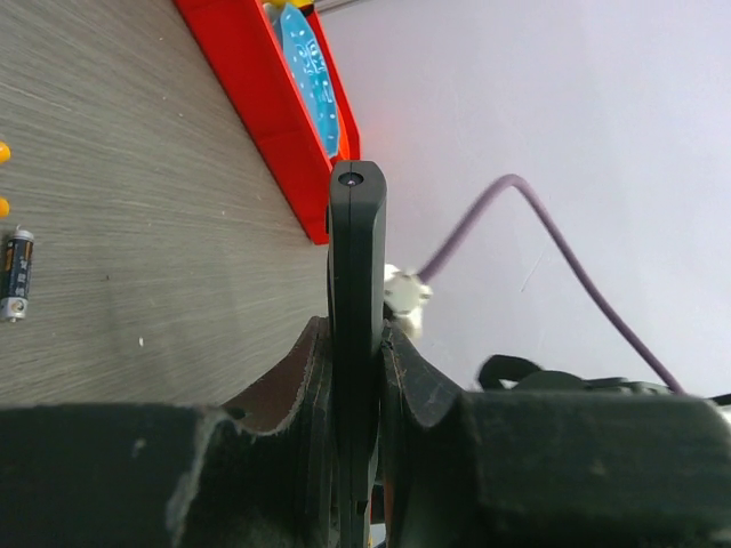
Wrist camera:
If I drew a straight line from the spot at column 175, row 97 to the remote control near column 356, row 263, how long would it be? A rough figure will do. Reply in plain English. Looks like 354 mm.
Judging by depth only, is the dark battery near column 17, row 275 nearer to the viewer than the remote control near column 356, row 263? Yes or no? No
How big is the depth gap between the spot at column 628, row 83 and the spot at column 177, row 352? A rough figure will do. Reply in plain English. 425 mm farther.
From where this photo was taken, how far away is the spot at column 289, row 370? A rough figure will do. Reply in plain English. Around 96 mm.
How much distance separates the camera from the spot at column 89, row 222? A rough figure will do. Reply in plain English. About 256 mm.
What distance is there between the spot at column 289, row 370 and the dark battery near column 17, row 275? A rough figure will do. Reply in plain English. roughly 175 mm
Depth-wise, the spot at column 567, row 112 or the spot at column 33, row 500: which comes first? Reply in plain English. The spot at column 33, row 500.
